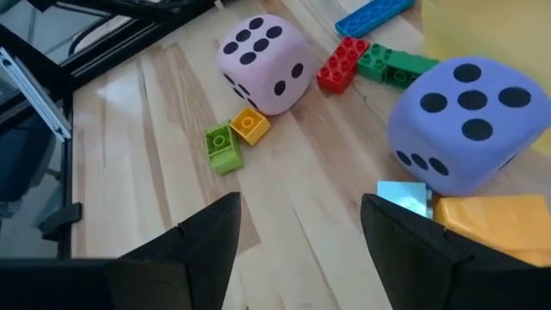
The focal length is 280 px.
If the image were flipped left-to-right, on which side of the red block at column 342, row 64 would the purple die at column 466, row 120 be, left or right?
Left.
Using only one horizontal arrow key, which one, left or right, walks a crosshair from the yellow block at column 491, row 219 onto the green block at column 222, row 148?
Left.
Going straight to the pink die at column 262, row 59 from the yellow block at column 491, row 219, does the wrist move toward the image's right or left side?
Left.
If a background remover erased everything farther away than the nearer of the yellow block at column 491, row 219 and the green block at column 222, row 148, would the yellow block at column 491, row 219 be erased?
No.
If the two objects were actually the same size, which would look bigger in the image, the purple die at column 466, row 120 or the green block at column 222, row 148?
The purple die.
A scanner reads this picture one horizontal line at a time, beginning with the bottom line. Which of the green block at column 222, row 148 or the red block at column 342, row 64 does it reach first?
The green block.
